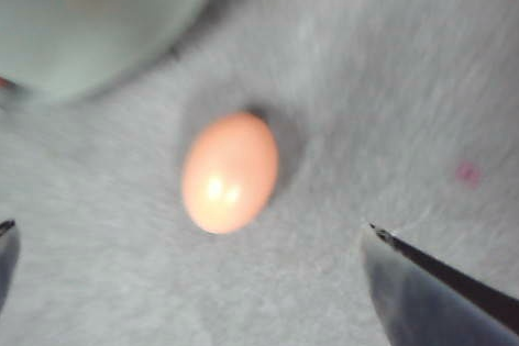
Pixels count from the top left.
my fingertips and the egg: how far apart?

9.5 centimetres

